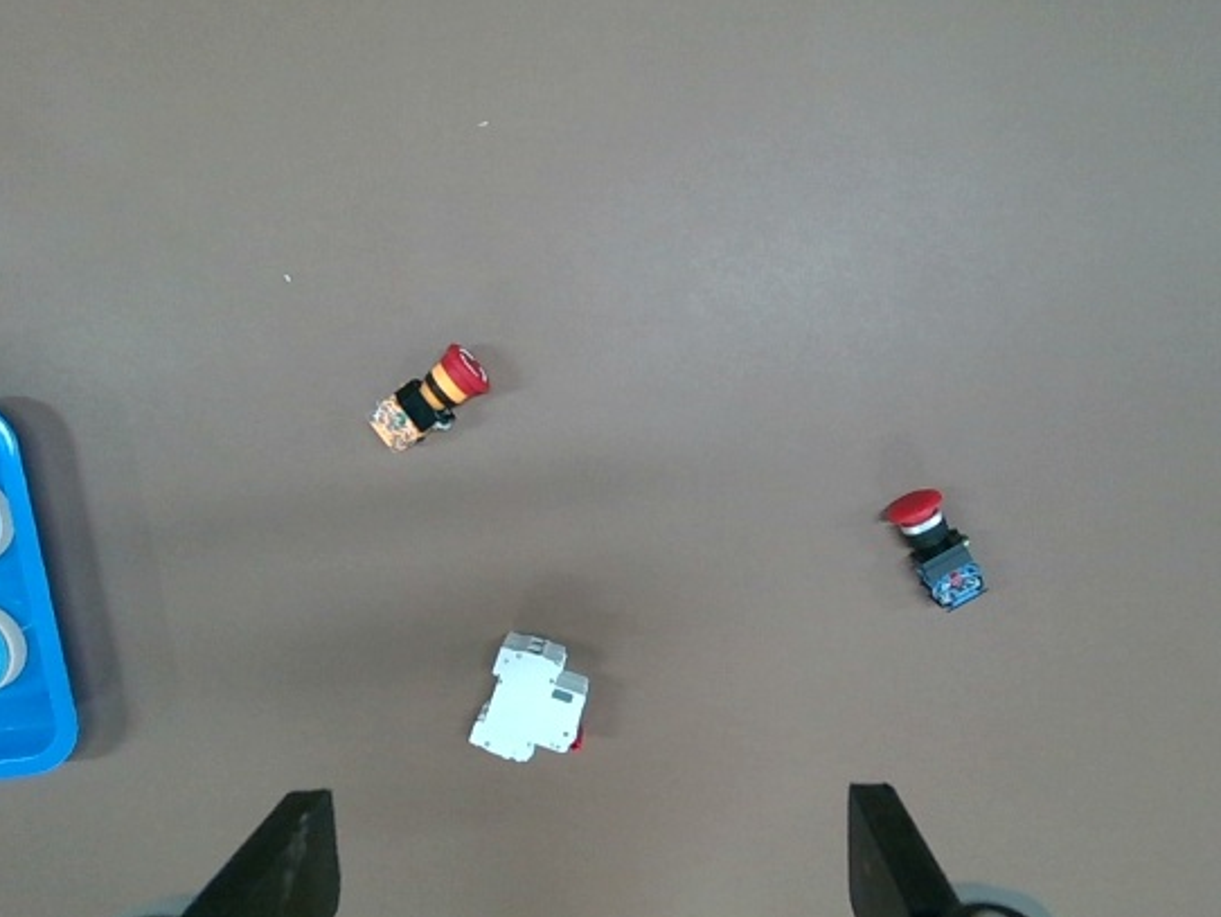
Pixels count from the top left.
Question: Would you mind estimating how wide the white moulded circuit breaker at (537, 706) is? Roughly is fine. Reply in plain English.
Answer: 6 centimeters or so.

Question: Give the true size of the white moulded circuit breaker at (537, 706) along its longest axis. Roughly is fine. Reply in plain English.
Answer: My estimate is 8 centimeters.

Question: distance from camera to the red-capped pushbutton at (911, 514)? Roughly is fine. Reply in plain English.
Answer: About 57 centimeters.

